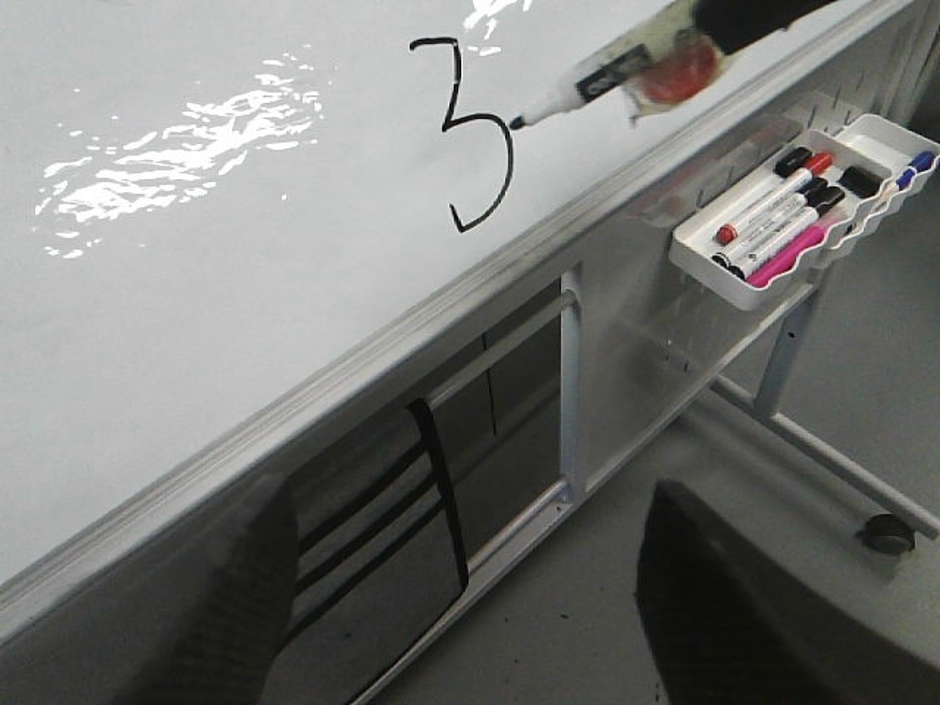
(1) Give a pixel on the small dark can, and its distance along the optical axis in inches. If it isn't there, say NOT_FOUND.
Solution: NOT_FOUND
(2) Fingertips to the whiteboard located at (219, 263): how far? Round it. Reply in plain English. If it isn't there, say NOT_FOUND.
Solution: That's about 9 inches.
